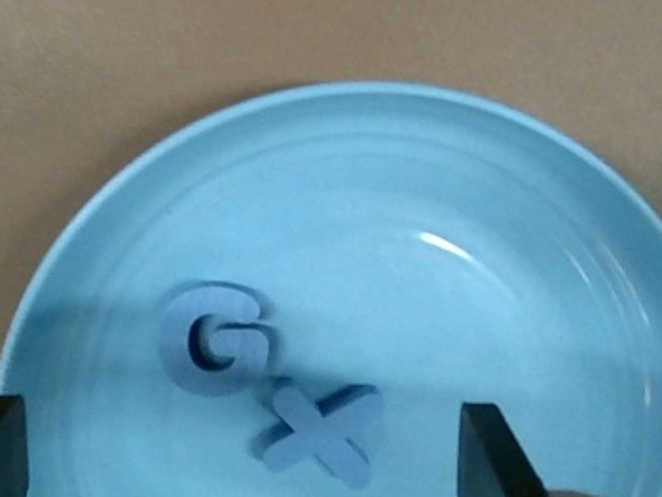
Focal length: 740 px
Operator: Euclidean distance, fingertips → the blue plate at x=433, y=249, in meters?
Robot: Estimated at 0.078 m.
